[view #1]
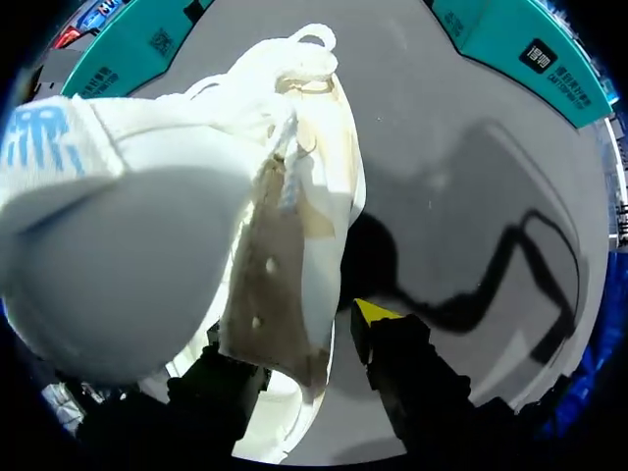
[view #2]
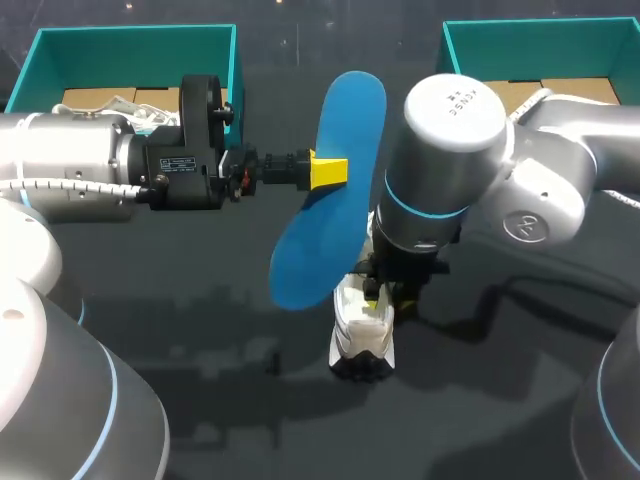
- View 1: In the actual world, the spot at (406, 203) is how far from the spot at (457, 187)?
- Roughly 0.051 m.
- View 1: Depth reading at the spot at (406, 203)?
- Looks like 0.148 m.
